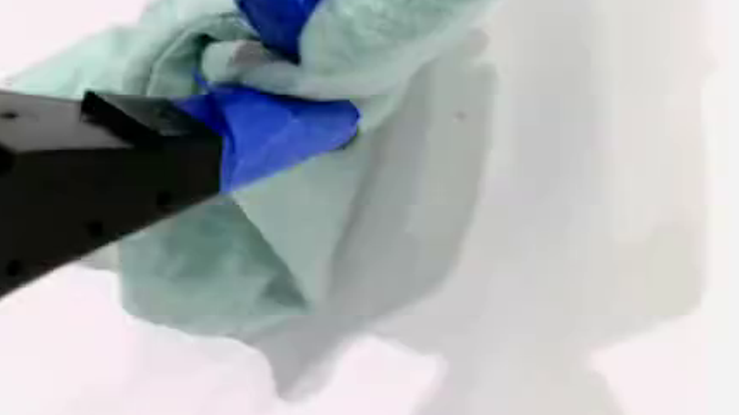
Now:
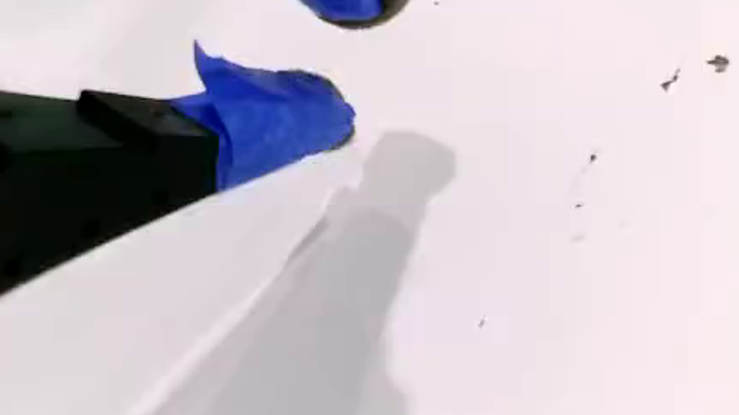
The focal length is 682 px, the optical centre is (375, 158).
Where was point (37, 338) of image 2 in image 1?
out of view
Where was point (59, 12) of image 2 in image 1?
[39, 409]
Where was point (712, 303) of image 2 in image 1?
out of view
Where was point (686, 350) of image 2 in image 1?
out of view
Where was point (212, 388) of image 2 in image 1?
out of view
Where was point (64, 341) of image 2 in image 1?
out of view
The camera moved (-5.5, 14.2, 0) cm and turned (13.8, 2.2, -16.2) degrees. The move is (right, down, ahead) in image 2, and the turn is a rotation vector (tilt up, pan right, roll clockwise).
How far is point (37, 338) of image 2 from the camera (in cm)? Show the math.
In image 1: out of view, so can't triangulate
Depth by eye ≈ 12.3 cm
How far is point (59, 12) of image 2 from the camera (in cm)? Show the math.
In image 1: (39, 409)
Lens distortion: small
Without the rotation = (39, 409) rotated by (-13.8, -2.2, 16.2) degrees = (-124, 495)
Shift in y = 495 - 12 = 483 px
Pixels from centre = 495 - 158 = 337 px
Depth = (focal length * move down - pixels from centre * move ahead) / shift = (682 * 14.2 - 337 * 0) / 483 = (9684.4 - 0) / 483 = 9684.4 / 483 = 20.1 cm
